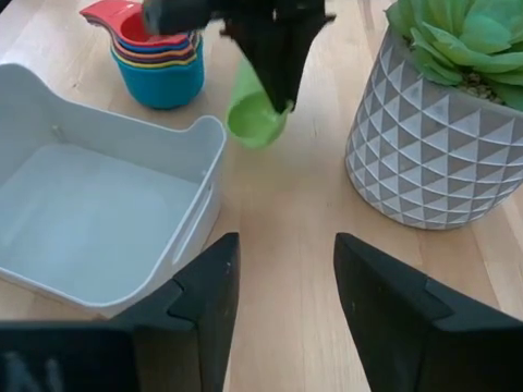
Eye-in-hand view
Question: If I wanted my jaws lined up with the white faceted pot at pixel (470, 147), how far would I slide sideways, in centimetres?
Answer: Best guess: 11.1 cm to the right.

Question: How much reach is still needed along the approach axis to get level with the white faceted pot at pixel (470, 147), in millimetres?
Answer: 101 mm more.

